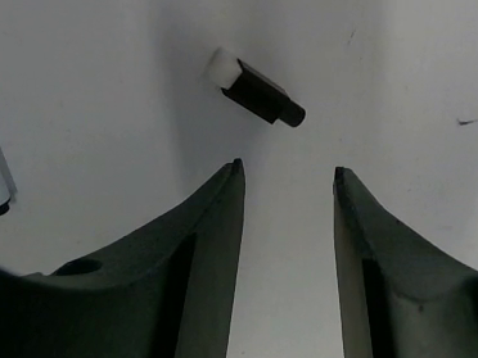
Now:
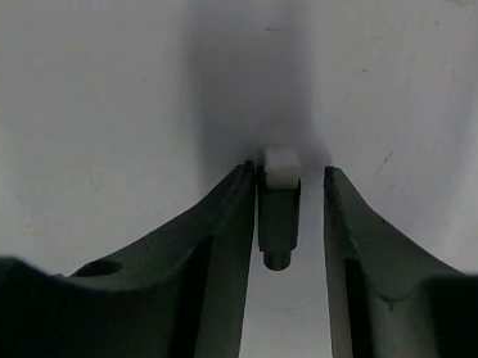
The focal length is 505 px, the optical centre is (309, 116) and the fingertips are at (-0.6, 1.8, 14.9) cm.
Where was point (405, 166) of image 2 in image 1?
[368, 39]
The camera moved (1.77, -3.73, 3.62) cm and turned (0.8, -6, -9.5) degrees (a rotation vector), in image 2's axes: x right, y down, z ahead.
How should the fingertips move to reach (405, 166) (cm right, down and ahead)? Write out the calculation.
Match in image 1: (368, 39)
Lens distortion: small
Without the rotation = (368, 39) rotated by (-0.8, 6, 9.5) degrees = (434, 60)
Parallax in y = 60 - 166 = -106 px
Pixels from centre = 60 - 116 = -56 px
Depth = (focal length * move down - pixels from centre * move ahead) / parallax = (505 * (-3.73) - (-56) * 3.62) / (-106) = (-1883.65 - (-202.72)) / (-106) = -1680.93 / (-106) = 15.9 cm
Right of the camera = (x - centre x) * depth / focal length = (405 - 309) * 15.9 / 505 = 3.0 cm
Down from the camera = (y - centre y) * depth / focal length = (166 - 116) * 15.9 / 505 = 1.6 cm
From the fingertips = (right, down, depth) - fingertips = (3.0, 1.6, 15.9) - (-0.6, 1.8, 14.9) = (3.6, -0.2, 1.0) cm
Between the fingers? maybe
